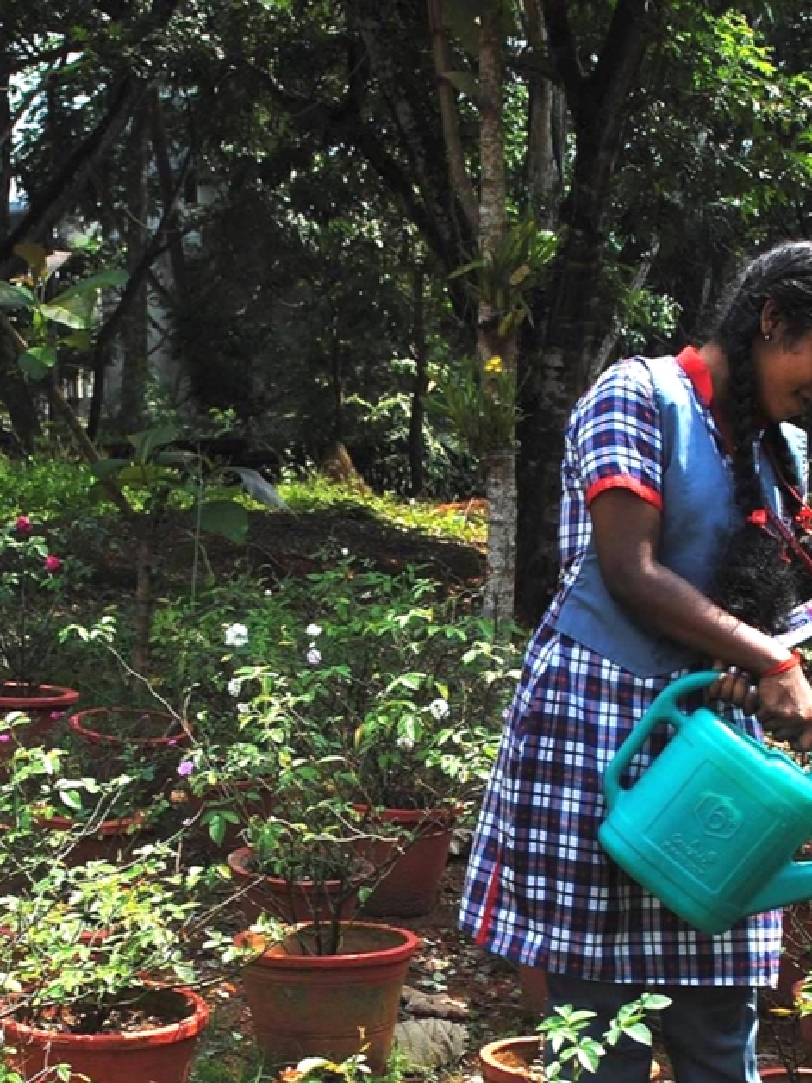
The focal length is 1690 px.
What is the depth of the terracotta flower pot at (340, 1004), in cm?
288.9
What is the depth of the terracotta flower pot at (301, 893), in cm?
314.3
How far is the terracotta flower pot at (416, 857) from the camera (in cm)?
374.2
